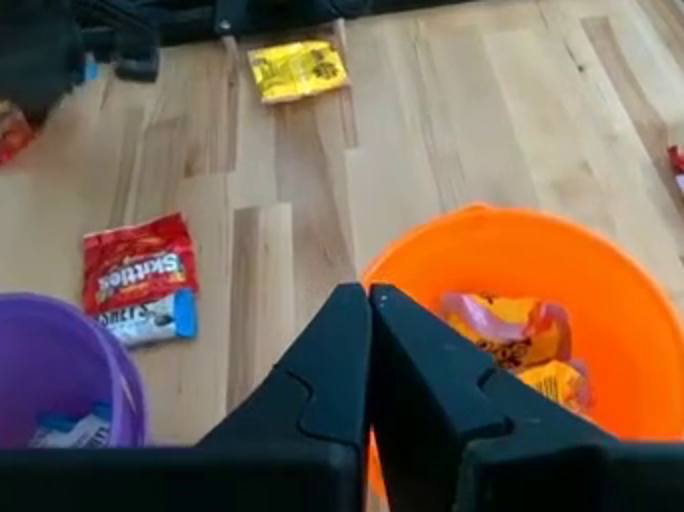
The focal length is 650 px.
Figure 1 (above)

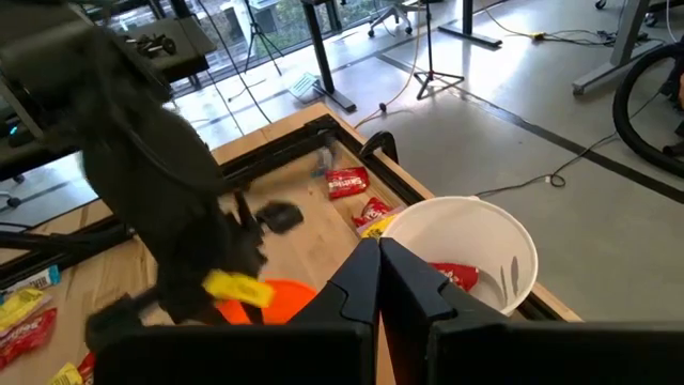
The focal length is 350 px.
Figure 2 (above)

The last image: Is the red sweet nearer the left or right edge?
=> left
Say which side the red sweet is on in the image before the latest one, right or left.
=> left
